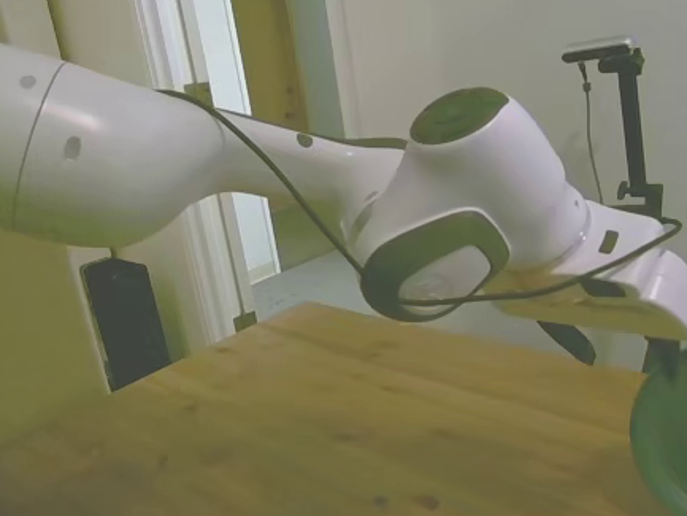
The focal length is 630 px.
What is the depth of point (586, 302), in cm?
52.8
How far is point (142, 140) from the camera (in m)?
0.366
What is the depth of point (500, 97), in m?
0.428
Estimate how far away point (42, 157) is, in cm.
34.0
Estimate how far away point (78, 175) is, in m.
0.348
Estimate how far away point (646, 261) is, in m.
0.452
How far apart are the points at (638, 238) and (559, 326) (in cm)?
16.4
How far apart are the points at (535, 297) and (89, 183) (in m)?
0.330
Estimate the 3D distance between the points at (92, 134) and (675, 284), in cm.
40.4
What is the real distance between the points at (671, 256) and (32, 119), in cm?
43.4
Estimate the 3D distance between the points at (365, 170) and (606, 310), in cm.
22.9
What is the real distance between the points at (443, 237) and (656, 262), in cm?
16.0
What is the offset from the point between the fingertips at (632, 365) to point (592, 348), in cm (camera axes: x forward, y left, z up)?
2.6, 3.1, 1.2
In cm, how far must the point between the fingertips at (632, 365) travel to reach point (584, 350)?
4.7
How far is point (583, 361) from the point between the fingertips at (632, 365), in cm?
4.7
